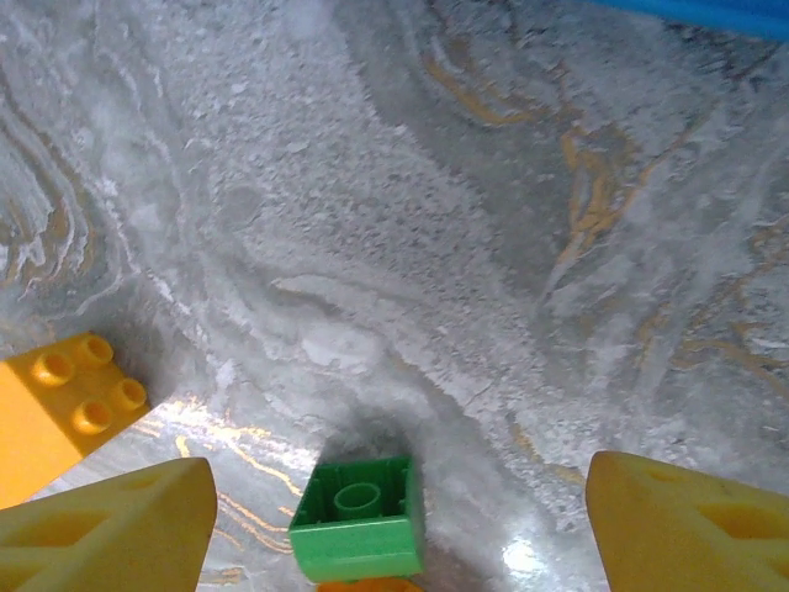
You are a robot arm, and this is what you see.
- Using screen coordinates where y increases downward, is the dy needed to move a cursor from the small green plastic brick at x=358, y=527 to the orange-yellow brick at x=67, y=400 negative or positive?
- negative
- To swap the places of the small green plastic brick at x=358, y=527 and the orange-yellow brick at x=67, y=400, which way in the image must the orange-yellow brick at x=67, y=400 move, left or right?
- right
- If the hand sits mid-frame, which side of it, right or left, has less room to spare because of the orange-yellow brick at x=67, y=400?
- left
